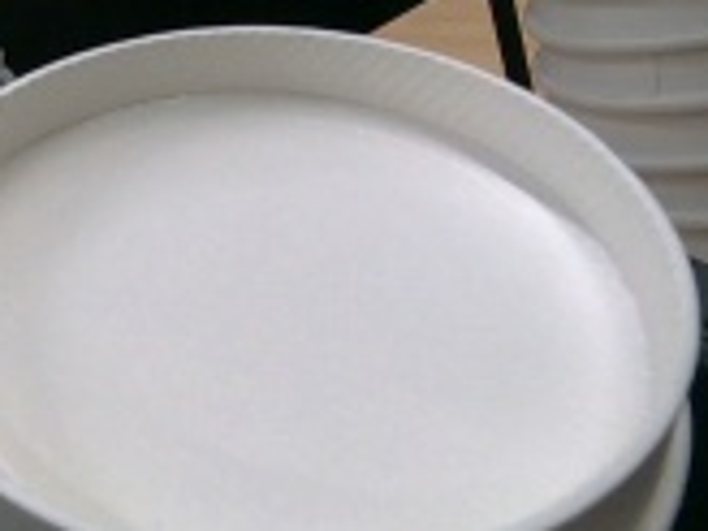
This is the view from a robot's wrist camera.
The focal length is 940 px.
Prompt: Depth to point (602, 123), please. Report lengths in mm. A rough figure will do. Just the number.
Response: 241

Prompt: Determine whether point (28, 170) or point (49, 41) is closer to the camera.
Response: point (28, 170)

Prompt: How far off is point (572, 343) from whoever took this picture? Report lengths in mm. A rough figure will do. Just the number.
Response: 72

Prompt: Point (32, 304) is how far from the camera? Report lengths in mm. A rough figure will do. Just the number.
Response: 67

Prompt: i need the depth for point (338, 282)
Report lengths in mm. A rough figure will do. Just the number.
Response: 72

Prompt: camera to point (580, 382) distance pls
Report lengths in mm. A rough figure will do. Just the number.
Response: 70

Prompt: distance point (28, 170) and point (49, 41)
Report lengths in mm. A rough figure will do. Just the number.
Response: 1199

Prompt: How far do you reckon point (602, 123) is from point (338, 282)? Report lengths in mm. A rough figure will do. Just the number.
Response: 182

